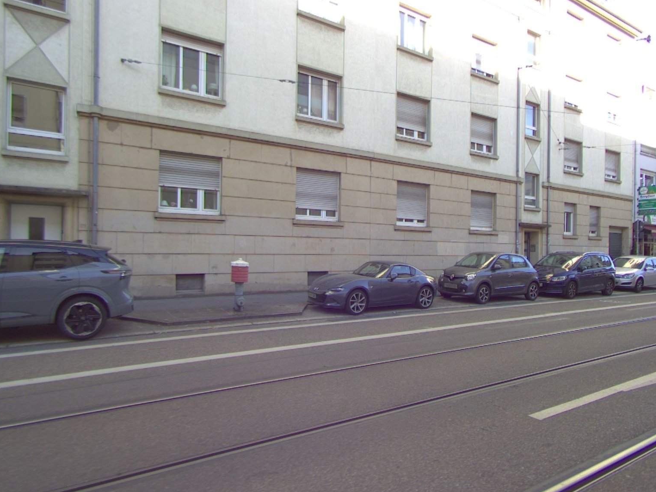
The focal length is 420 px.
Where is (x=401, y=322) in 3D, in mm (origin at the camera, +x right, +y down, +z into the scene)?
(1506, 1506, 8644)

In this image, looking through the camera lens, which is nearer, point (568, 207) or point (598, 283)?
point (598, 283)

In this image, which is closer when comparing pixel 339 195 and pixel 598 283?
pixel 339 195

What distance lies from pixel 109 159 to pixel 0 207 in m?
2.54

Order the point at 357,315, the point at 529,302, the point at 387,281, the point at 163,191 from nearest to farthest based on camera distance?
1. the point at 357,315
2. the point at 387,281
3. the point at 529,302
4. the point at 163,191

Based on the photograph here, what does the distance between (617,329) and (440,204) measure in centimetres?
982

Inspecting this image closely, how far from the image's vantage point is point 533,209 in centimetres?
2045

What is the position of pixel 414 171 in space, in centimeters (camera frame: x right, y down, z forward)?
(336, -276, 1633)

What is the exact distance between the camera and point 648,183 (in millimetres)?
25009

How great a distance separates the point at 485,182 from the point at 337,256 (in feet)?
27.4

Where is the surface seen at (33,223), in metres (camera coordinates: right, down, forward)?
(-7.22, -0.54, 10.67)

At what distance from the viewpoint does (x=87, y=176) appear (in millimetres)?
10750

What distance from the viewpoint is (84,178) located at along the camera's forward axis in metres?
10.7

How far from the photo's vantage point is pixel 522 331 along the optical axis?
7602mm

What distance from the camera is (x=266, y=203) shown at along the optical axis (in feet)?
43.3

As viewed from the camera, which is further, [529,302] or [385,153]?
[385,153]

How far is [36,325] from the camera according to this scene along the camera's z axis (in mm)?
7976

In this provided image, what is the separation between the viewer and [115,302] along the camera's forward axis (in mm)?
7667

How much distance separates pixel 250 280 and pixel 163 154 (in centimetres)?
421

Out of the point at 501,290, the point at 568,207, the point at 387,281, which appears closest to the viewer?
the point at 387,281

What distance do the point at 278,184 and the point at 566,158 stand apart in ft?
56.1

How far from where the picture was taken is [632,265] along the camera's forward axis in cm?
1800

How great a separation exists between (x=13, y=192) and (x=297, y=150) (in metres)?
7.53
